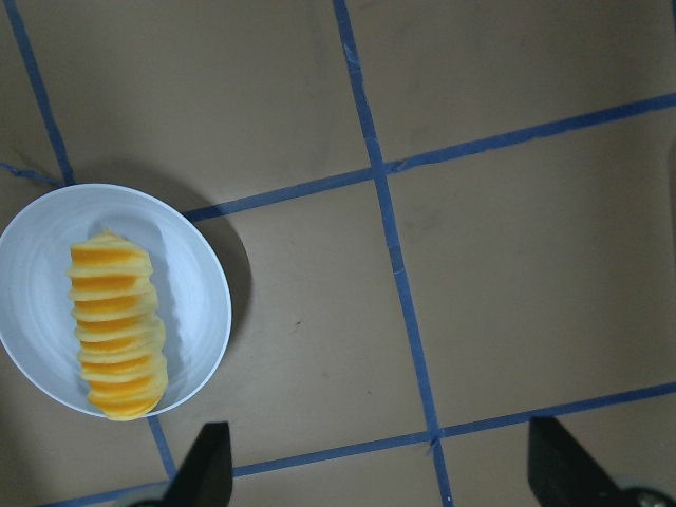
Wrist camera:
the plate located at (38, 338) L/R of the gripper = left
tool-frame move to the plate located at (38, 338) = 0.273 m left, then 0.045 m down, then 0.258 m forward
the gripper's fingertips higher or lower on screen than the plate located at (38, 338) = lower
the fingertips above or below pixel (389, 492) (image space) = above
